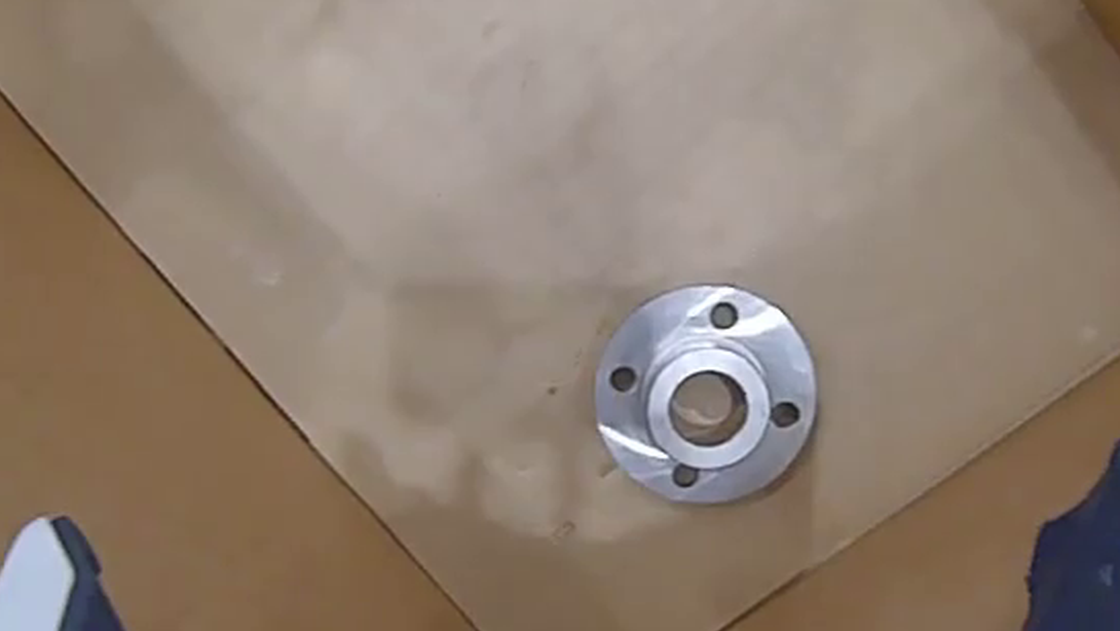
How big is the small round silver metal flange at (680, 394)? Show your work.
Real size ~ 5.5 cm
Endpoints: (594, 394), (814, 394)
Size in the image = 814 - 594 = 220 px
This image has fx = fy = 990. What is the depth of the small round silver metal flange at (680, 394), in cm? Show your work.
Depth = focal length * real size / size in the image = 990 * 5.5 / 220 = 24.8 cm
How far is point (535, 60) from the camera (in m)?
0.238
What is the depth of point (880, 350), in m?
0.250
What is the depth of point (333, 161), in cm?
24.7
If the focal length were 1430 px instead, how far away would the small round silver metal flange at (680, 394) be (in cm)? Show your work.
Depth = focal length * real size / size in the image = 1430 * 5.5 / 220 = 35.8 cm
